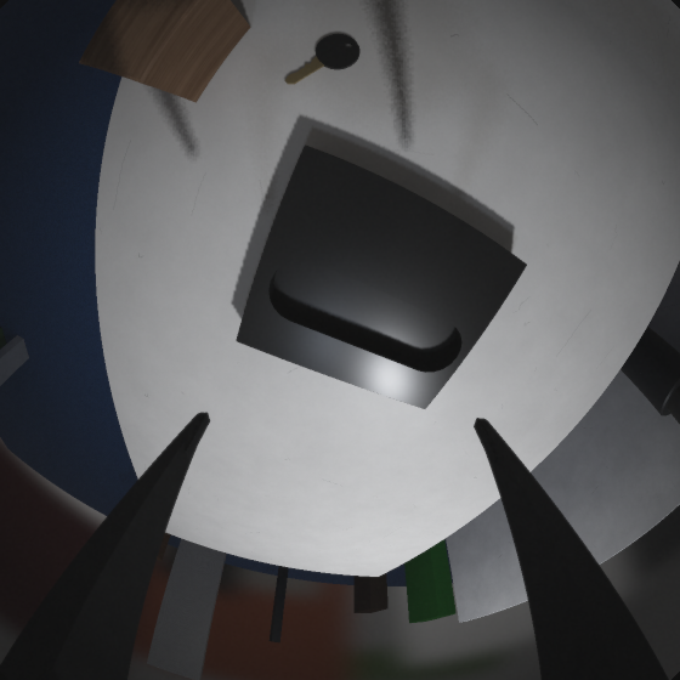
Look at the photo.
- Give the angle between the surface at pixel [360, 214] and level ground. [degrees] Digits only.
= 0
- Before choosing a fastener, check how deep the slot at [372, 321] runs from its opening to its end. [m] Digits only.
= 0.013
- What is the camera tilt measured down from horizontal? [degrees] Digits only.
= 59
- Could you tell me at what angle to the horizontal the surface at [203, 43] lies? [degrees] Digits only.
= 90
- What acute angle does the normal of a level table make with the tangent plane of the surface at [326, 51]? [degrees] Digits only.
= 90
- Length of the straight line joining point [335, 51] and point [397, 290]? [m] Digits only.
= 0.145
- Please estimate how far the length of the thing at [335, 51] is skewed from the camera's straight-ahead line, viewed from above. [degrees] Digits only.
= 35
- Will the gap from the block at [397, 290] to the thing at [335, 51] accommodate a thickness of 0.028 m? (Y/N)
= Y
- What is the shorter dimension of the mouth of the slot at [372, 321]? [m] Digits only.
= 0.039
